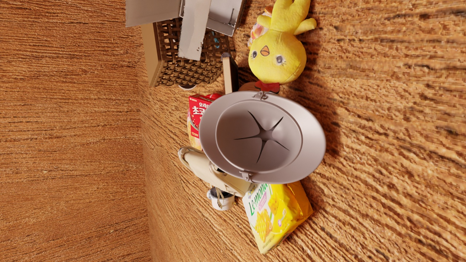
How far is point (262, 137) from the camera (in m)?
0.653
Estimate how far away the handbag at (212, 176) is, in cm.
85.6
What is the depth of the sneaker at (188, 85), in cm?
126.6
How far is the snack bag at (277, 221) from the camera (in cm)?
79.0
